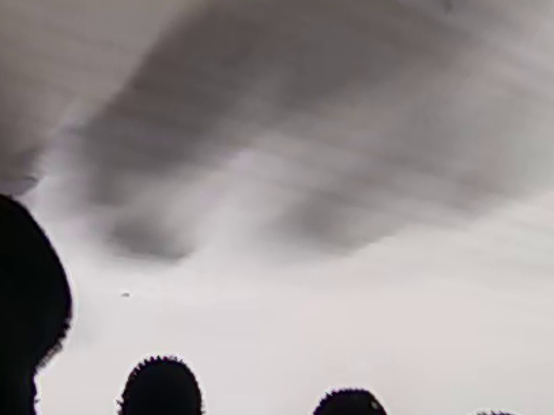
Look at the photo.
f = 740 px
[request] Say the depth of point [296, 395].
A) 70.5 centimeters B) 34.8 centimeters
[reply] B
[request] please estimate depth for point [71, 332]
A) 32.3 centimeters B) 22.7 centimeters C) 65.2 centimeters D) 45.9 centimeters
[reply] B
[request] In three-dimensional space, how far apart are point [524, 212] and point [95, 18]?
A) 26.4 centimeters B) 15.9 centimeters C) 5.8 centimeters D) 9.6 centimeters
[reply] D
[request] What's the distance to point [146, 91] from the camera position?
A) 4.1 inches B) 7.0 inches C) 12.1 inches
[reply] A
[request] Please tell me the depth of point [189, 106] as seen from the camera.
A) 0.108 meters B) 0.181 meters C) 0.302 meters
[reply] A
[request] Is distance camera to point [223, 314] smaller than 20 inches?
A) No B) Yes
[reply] B
